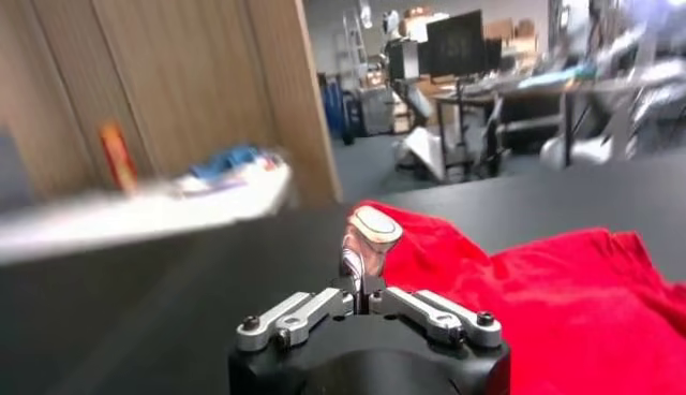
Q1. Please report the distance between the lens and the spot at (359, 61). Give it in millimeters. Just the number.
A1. 7081

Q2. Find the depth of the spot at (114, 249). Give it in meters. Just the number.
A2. 0.590

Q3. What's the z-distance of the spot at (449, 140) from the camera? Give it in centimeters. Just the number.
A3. 351.0

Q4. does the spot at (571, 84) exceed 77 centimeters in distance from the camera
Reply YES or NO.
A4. YES

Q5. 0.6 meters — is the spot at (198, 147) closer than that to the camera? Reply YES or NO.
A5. NO

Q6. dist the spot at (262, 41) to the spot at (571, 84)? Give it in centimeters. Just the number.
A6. 136.9

